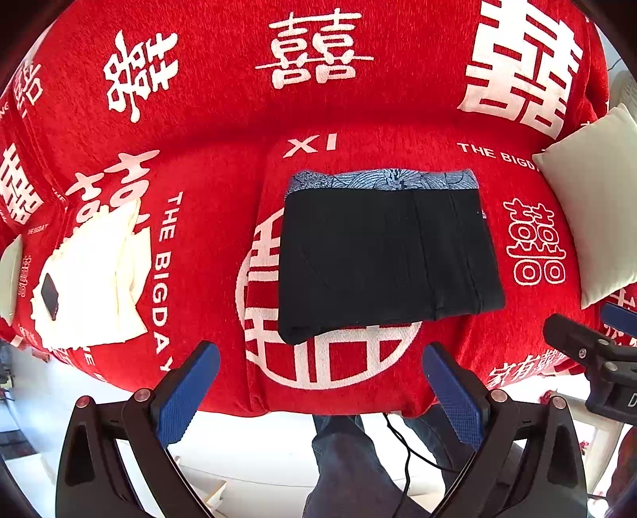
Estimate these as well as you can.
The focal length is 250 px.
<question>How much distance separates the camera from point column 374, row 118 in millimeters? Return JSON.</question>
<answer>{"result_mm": 391}</answer>
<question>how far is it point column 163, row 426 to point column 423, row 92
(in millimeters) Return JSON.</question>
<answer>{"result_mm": 505}</answer>
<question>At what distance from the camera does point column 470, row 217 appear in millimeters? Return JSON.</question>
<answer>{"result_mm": 268}</answer>
